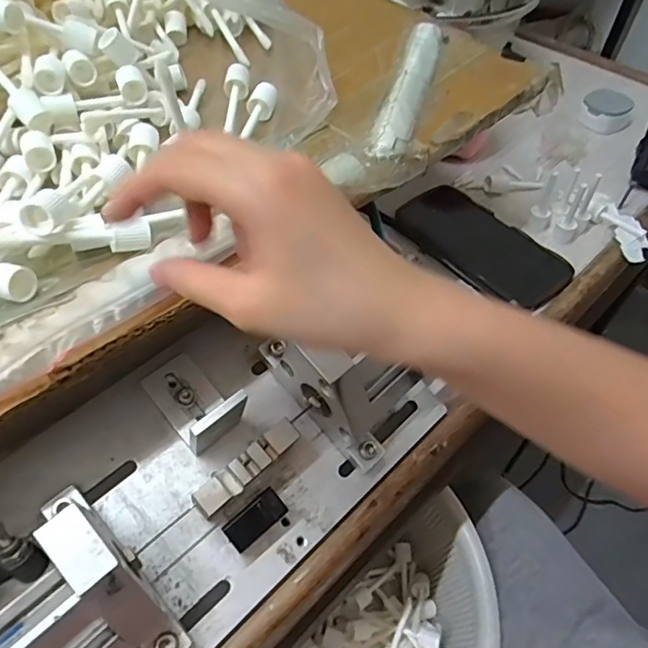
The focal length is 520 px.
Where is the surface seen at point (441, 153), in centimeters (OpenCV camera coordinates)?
(8.2, -12.0, 36.3)

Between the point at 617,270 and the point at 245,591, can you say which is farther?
the point at 617,270

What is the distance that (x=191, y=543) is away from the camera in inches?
12.08

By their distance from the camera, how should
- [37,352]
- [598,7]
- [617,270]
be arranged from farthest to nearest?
[598,7] → [617,270] → [37,352]

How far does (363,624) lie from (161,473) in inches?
12.59

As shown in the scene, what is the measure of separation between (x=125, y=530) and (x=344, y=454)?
0.463 feet

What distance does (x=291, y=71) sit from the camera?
1.358ft

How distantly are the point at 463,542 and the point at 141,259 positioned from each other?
1.381 feet

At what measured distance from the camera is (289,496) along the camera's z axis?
12.99 inches

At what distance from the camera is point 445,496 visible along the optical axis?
533 mm

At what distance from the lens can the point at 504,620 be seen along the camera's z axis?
0.46 metres

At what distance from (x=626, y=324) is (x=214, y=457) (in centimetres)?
159.4

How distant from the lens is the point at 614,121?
0.64 metres

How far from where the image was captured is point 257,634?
30.0cm

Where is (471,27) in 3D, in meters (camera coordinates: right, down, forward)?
(0.181, -0.365, 0.638)

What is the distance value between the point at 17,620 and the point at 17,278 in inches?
6.28

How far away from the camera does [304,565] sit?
32.0 cm

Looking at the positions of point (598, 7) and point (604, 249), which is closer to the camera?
point (604, 249)

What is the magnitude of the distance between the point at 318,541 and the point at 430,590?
308 millimetres

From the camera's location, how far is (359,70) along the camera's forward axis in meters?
0.42

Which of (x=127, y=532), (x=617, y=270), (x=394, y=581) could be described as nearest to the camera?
(x=127, y=532)

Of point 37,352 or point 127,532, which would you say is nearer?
point 37,352

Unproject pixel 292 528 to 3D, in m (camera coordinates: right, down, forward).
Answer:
(-0.020, 0.128, 0.324)
